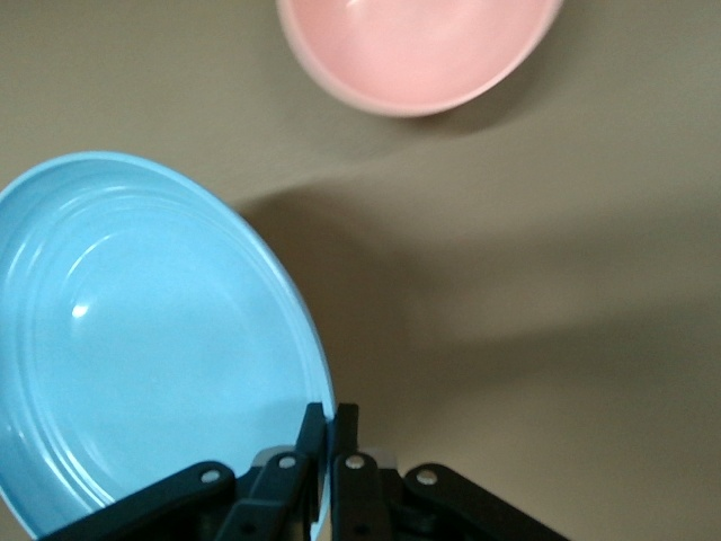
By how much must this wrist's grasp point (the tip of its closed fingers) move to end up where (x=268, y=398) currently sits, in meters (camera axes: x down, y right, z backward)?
(-0.008, -0.028, -0.015)

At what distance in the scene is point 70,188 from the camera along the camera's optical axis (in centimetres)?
17.2

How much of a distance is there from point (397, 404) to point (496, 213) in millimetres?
141

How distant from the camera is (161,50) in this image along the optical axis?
0.29m

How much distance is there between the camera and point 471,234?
268mm

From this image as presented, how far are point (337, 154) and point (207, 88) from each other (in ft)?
0.33

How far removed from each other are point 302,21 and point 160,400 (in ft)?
0.65

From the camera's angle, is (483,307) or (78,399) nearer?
(78,399)

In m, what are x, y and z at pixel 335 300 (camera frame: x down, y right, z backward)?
(0.019, -0.019, -0.292)

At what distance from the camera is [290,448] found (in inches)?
5.36

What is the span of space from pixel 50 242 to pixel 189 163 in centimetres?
12.8

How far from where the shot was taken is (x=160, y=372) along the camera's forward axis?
19.2 cm

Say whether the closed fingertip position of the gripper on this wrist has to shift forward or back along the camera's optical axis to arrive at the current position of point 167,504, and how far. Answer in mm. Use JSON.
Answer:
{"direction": "back", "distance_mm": 64}

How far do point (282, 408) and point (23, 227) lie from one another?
13.3 centimetres

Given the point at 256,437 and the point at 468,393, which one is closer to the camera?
the point at 256,437

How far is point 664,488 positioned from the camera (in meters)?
0.27

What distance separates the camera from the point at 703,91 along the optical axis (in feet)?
0.76

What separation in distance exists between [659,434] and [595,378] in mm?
51

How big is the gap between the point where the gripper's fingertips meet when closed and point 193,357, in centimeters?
7.1

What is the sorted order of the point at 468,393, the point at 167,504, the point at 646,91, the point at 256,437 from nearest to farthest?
the point at 167,504, the point at 256,437, the point at 646,91, the point at 468,393

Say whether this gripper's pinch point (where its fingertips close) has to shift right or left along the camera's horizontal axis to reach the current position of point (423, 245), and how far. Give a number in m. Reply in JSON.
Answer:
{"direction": "right", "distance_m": 0.048}

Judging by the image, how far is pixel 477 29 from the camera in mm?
233

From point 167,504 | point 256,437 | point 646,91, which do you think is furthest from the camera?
point 646,91

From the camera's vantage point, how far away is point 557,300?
26.4 centimetres

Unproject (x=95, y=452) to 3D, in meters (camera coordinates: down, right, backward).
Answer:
(0.084, -0.126, -0.202)

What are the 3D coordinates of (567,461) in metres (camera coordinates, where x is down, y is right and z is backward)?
(0.121, 0.130, -0.277)

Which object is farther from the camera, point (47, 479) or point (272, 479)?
point (47, 479)
